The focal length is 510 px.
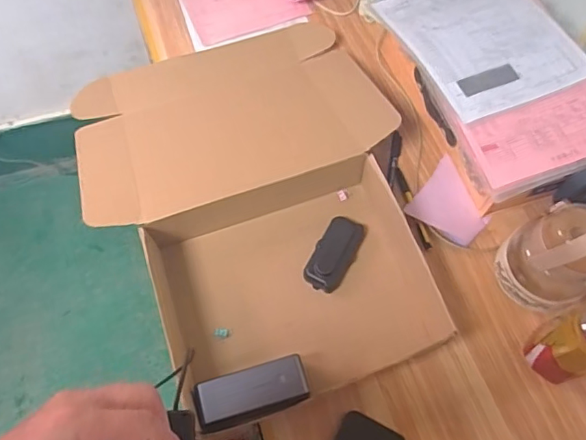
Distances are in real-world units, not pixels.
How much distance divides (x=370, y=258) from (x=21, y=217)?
1181 mm

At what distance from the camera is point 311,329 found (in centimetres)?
68.0

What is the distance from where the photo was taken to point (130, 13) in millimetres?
1189

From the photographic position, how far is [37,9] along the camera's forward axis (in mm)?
1127

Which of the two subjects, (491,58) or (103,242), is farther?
(103,242)

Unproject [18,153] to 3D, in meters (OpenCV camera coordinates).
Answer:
(-0.777, -0.189, 1.437)

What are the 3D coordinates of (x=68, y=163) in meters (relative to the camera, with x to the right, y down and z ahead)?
(-0.671, -0.168, 1.513)

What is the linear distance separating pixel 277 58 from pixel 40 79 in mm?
713

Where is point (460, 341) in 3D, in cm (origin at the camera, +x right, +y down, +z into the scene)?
(21.9, 15.9, 66.8)

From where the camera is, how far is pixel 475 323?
26.72 inches

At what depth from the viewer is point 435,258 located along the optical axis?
2.349 feet

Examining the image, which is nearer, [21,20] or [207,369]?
[207,369]

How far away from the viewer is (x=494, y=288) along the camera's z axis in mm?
694

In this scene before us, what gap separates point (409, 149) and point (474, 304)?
25.5 centimetres

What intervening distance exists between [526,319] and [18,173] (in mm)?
1423

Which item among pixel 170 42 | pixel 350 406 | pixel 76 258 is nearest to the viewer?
pixel 350 406

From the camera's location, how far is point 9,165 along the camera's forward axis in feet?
4.751

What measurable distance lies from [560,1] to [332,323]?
0.580m

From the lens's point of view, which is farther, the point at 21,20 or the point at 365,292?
the point at 21,20

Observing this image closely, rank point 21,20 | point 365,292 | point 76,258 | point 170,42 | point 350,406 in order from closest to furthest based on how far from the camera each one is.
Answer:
point 350,406 → point 365,292 → point 170,42 → point 21,20 → point 76,258

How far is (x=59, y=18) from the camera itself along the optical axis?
115.5cm

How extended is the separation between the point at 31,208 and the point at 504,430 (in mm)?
1368

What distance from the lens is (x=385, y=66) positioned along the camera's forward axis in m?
0.872
